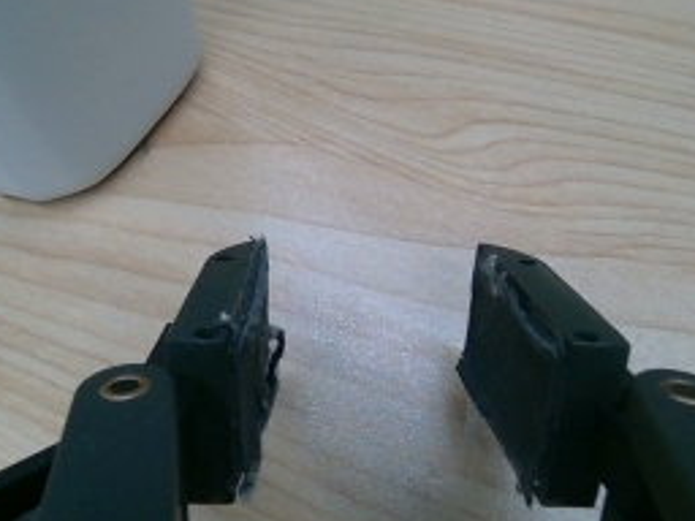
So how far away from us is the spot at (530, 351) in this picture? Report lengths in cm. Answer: Approximately 7.9 cm
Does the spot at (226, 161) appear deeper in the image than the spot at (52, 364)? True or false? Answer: True
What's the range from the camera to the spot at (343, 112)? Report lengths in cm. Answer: Approximately 15.3 cm
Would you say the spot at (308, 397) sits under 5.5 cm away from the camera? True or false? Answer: False
